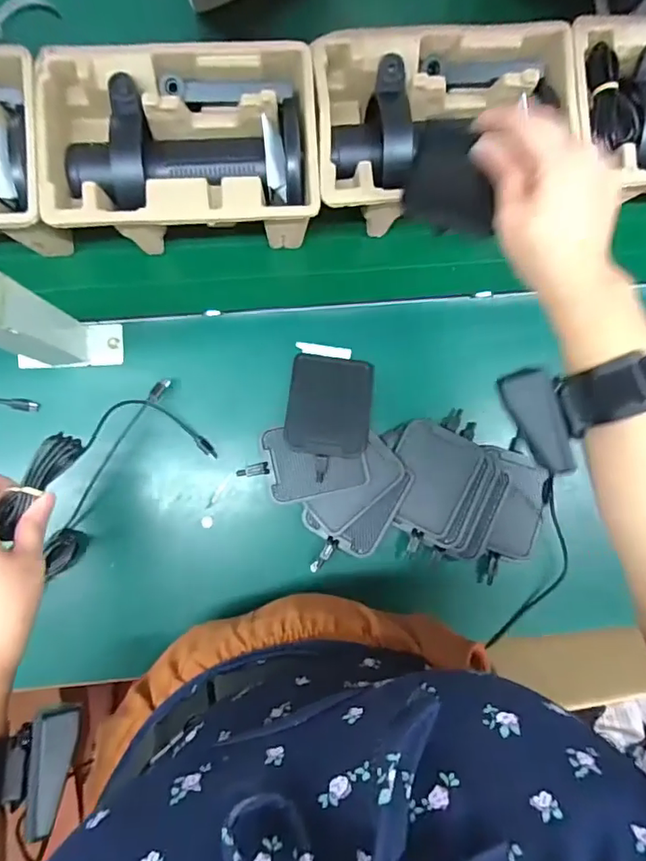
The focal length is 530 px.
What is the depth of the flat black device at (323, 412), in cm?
52.4
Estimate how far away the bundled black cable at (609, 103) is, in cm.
45.5
